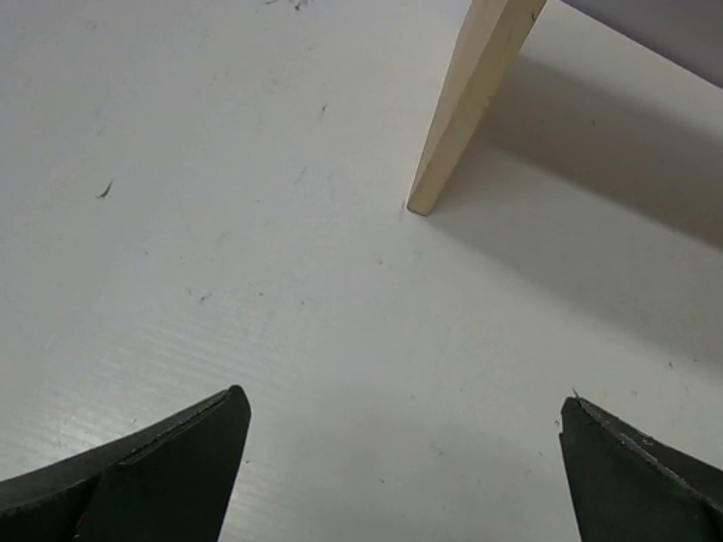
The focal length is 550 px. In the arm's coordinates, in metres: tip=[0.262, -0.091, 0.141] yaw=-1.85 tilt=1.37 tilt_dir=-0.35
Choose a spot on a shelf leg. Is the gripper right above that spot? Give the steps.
Shelf leg: pixel (469, 98)
Going straight down, the gripper lands at: (314, 497)
Gap right in the picture ≈ 0.040 m
Gap up in the picture ≈ 0.177 m
Picture right, in the arm's axes = (cos(yaw), sin(yaw)) = (cos(-1.85), sin(-1.85)) = (-0.276, -0.961)
Picture up, in the arm's axes = (-sin(yaw), cos(yaw)) = (0.961, -0.276)
Move = gap right * picture right + gap up * picture up = 0.040 * (-0.276, -0.961) + 0.177 * (0.961, -0.276) = (0.159, -0.087) m
New position = tip + move = (0.262, -0.091) + (0.159, -0.087) = (0.421, -0.178) m
Length of the move = sqrt(0.159^2 + (-0.087)^2) = 0.181 m
Lined up (within 0.02 m)? 0.181 >= 0.02, so no
